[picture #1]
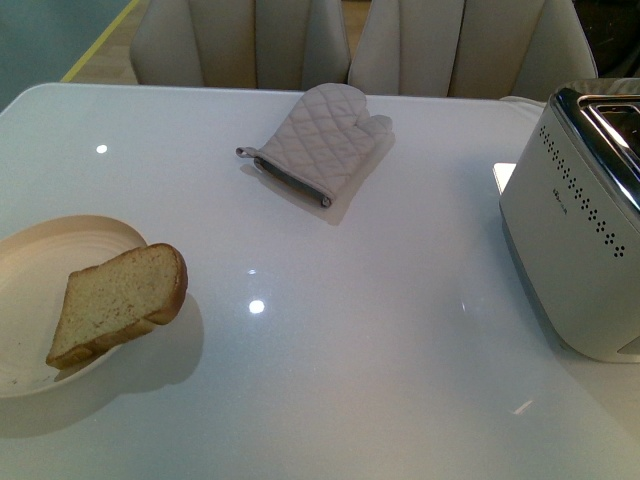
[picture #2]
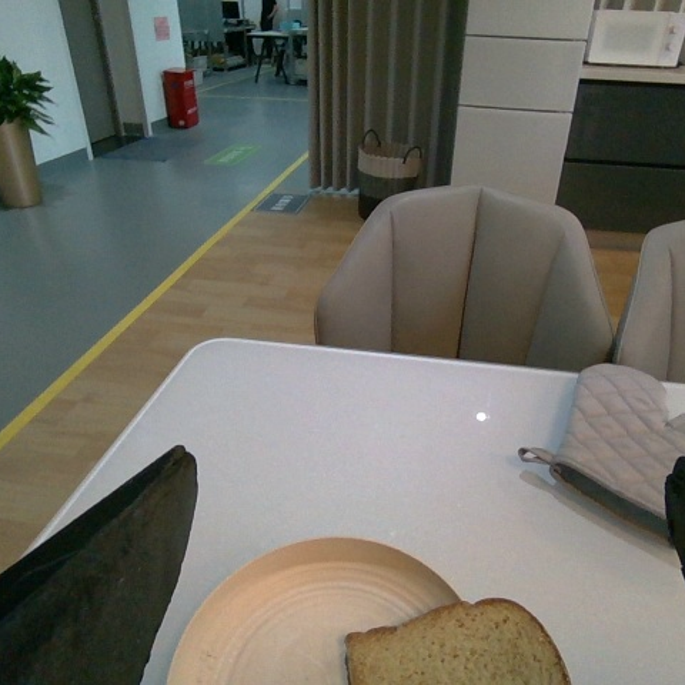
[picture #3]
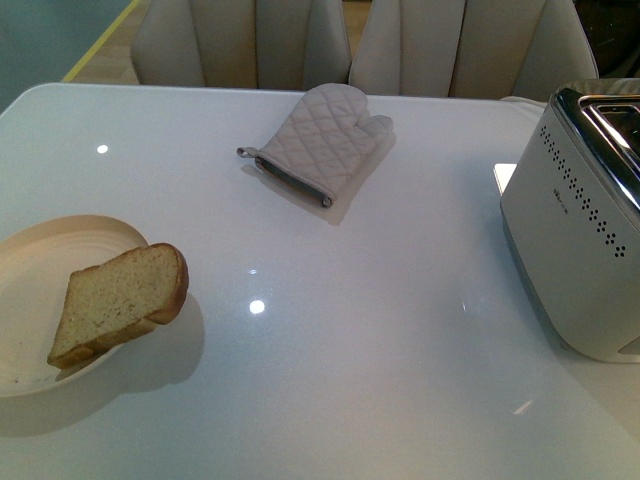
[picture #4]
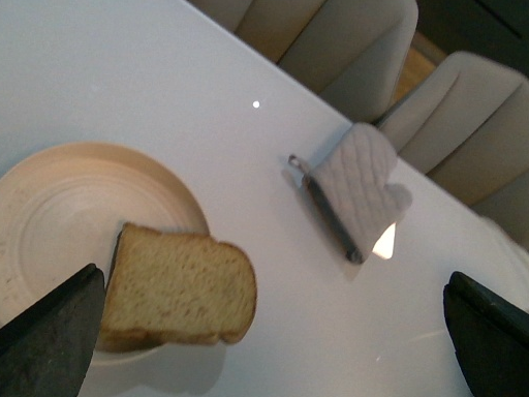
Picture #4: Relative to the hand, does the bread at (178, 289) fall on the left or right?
Looks like left.
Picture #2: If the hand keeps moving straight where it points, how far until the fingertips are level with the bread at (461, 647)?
6.2 inches from the fingertips.
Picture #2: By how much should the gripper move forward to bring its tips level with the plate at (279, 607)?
Approximately 8.5 inches.
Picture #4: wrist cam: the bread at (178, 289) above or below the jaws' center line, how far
Roughly 7.7 inches down.
